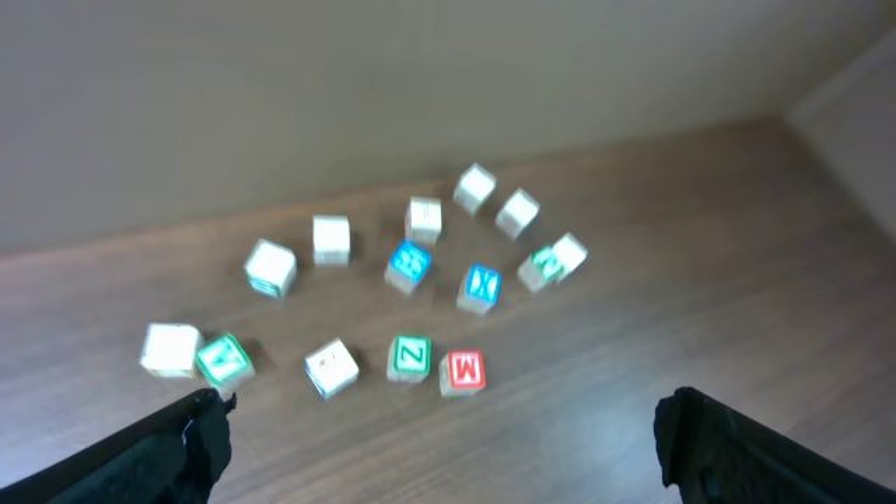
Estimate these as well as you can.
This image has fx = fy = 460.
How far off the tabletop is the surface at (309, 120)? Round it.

4 in

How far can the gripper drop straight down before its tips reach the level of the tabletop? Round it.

11 in

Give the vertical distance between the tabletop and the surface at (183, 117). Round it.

5 in

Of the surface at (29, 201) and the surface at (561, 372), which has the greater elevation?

the surface at (29, 201)

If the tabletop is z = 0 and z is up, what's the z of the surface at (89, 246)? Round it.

0 in

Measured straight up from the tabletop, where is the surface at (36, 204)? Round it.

2 in

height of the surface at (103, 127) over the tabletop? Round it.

5 in

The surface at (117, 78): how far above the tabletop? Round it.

6 in

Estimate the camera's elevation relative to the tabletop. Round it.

15 in

